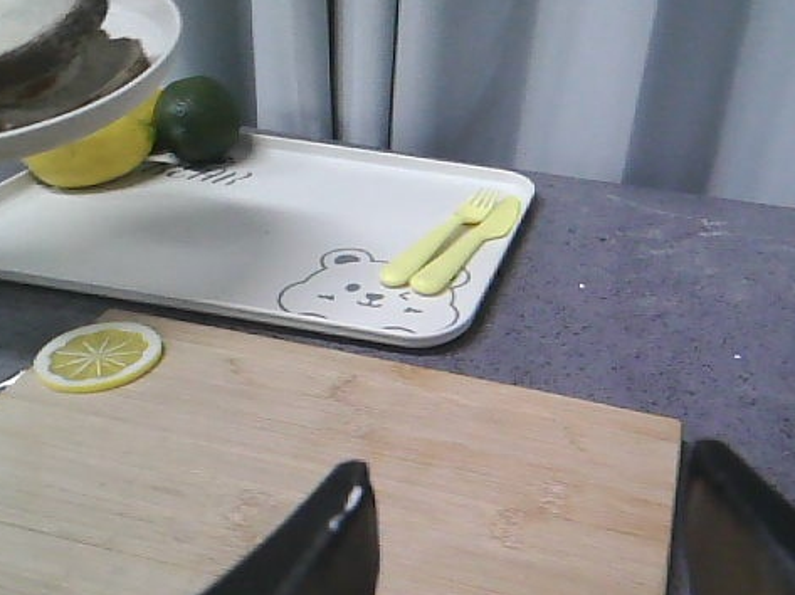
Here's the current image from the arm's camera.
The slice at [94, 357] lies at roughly 0.43m from the camera.
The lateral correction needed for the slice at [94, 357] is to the left.
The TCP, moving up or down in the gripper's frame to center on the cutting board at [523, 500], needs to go 0.14m down.
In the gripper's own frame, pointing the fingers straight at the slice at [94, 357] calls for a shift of 0.22m left and 0.11m down.
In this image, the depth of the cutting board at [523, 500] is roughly 0.36m.
